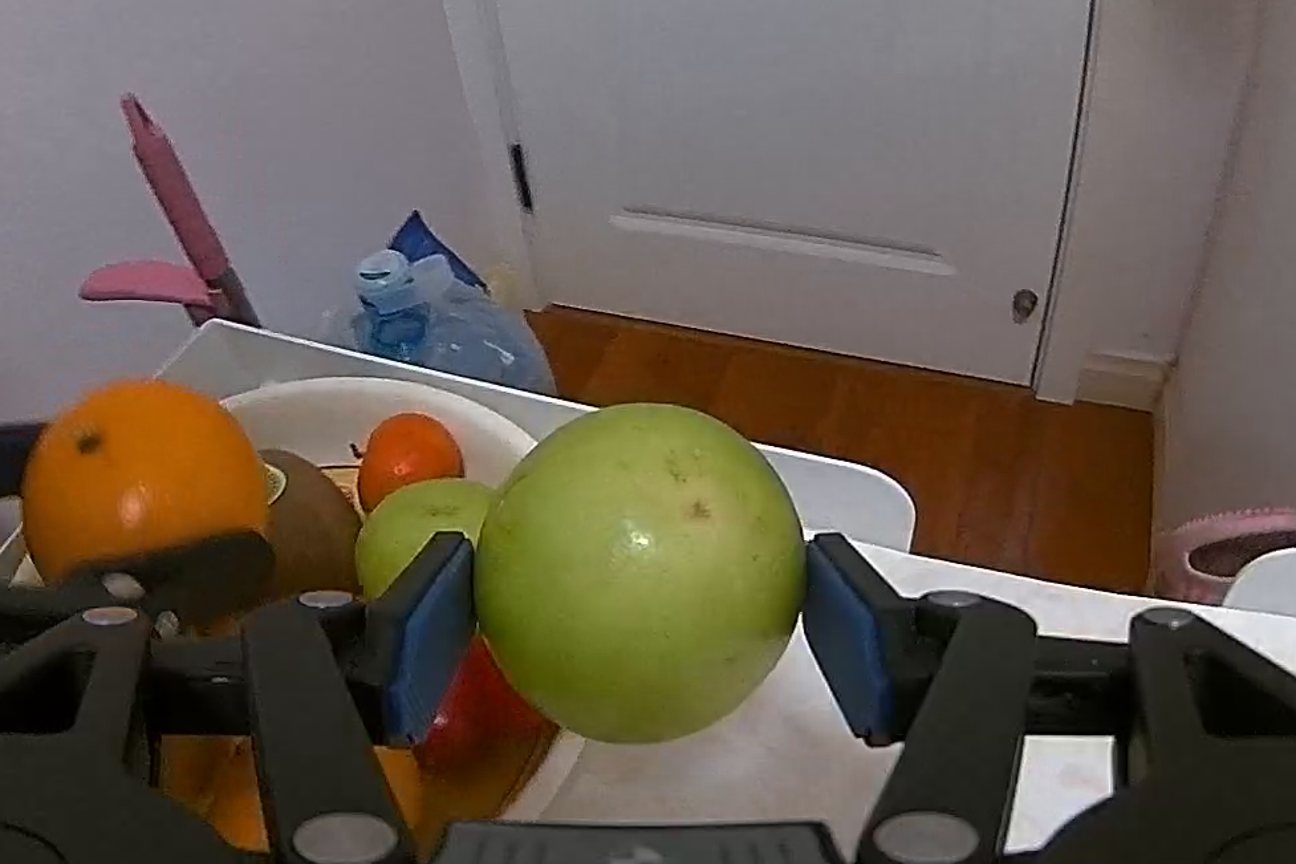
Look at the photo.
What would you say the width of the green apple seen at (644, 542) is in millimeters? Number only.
46
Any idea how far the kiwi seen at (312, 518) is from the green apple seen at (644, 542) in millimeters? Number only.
195
